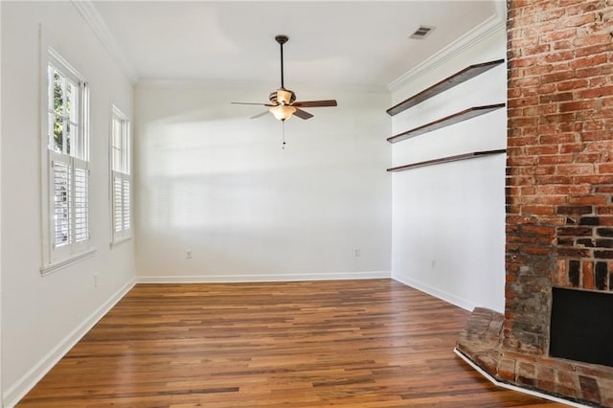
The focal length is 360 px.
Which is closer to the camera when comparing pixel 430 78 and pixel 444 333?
pixel 444 333

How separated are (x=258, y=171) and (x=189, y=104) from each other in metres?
1.38

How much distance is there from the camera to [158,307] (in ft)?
13.2

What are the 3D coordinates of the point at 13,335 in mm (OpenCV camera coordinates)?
(-1721, 774, 2119)

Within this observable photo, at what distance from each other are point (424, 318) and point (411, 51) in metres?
2.99

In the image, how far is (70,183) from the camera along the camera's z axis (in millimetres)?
2943

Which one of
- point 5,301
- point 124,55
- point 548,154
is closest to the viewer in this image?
point 5,301

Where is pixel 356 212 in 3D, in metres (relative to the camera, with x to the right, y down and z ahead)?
(0.78, 0.13, 5.56)

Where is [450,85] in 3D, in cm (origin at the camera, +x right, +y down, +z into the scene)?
(165, -135, 412)

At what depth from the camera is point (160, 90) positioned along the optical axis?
5.17m

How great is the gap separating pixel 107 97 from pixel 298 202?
2785mm

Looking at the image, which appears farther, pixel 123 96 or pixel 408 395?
pixel 123 96

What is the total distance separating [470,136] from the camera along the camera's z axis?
390cm

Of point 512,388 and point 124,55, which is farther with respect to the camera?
point 124,55

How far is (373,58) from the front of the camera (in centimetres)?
440

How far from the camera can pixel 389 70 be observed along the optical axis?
4.83 meters

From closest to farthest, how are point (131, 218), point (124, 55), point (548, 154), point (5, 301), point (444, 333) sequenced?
point (5, 301), point (548, 154), point (444, 333), point (124, 55), point (131, 218)

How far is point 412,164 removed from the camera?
197 inches

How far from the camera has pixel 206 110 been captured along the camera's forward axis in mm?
5266

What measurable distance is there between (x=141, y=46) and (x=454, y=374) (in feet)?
14.3

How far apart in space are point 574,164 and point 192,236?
4529 millimetres

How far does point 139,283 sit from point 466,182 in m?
4.49

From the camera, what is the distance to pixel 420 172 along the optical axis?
487 centimetres
